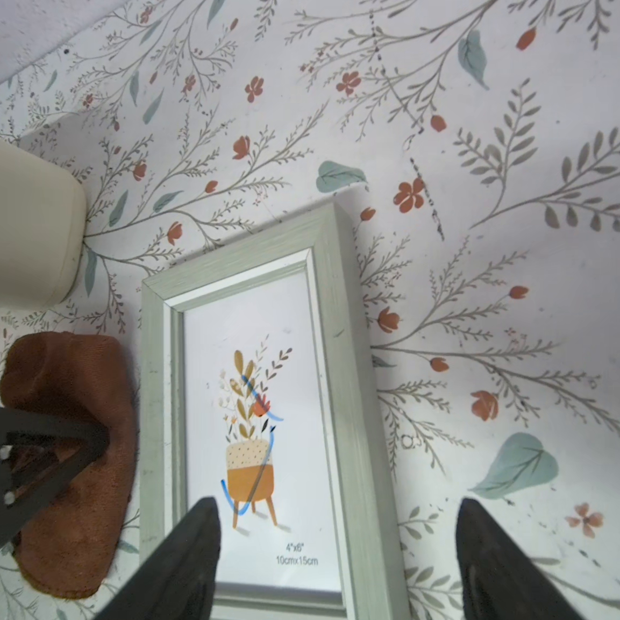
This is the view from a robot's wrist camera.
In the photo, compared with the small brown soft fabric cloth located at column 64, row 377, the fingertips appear lower.
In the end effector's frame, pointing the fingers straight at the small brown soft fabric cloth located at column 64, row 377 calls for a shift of 7.2 in left and 2.1 in down.
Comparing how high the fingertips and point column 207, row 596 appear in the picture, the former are higher.
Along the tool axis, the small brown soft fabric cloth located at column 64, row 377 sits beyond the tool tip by 5.2 in.
